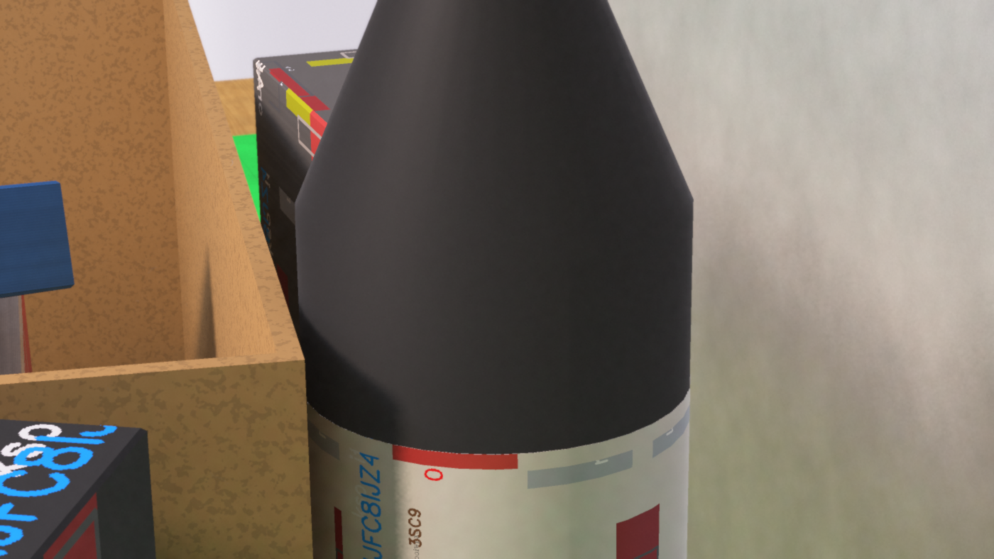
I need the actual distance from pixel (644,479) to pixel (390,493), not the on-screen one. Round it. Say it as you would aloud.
five centimetres

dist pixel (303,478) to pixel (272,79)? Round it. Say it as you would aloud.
twenty centimetres

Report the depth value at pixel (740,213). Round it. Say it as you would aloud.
one hundred one centimetres

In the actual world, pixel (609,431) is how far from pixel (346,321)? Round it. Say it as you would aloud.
five centimetres

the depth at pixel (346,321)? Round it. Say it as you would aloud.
thirty-nine centimetres

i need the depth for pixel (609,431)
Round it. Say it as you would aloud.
thirty-nine centimetres

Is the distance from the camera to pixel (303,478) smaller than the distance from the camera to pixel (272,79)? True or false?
true

